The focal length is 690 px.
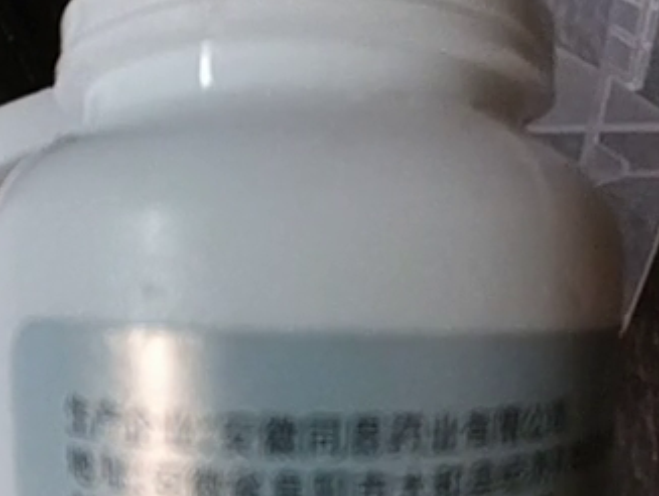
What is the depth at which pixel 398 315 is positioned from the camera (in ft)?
0.106

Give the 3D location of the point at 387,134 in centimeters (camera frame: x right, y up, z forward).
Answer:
(0.3, 0.6, 3.5)

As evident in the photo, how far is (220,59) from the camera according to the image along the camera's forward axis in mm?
37

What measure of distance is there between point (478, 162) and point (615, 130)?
0.171ft

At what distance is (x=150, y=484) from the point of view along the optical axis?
3.1cm

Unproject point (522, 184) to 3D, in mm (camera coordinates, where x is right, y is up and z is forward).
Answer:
(11, 4, 37)

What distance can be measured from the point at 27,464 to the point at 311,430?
17 millimetres

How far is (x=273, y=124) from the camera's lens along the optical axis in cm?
3.5

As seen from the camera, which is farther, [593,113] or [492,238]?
[593,113]

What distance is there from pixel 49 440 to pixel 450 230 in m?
0.024

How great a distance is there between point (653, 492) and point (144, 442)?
71 millimetres

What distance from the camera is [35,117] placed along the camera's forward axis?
0.200ft

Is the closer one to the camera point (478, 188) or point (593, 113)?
point (478, 188)

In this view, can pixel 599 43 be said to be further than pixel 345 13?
Yes

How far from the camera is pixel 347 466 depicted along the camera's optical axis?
3.1 cm

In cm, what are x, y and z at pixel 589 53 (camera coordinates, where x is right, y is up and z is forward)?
(3.3, 2.5, 8.2)

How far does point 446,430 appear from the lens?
0.033 metres

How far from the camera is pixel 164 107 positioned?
3.8cm

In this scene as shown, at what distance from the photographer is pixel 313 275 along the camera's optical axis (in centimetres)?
3.2

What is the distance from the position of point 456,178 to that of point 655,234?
5.1 cm

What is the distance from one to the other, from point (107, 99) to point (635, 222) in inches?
2.49
